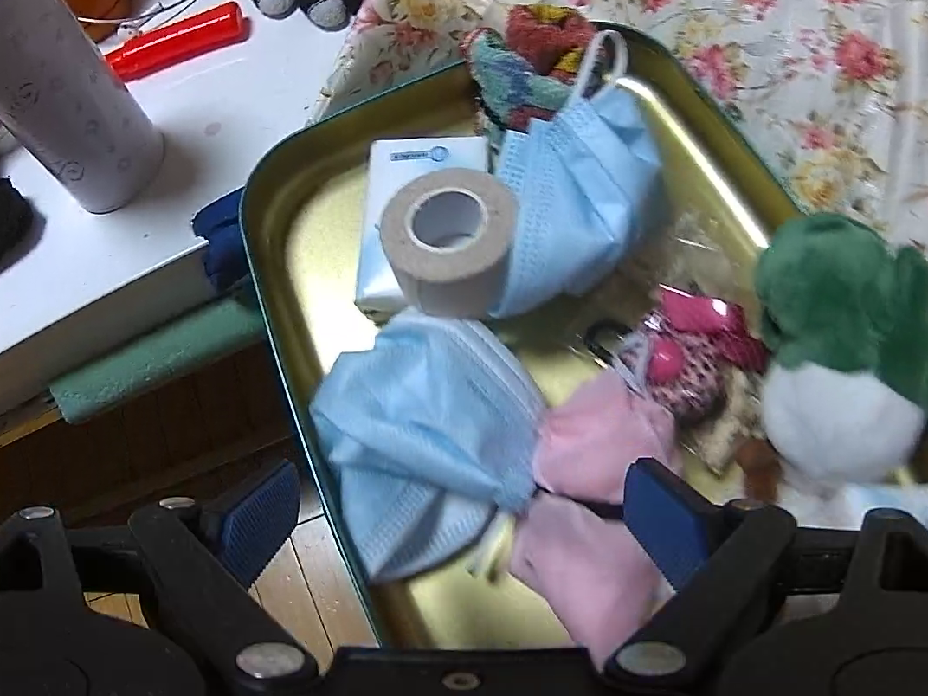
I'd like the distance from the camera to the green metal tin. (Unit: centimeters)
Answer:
27.5
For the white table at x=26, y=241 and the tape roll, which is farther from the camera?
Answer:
white table
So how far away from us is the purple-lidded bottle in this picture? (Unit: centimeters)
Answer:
21.6
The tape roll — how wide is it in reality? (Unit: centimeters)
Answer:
4.4
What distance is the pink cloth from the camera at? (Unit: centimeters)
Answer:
18.1
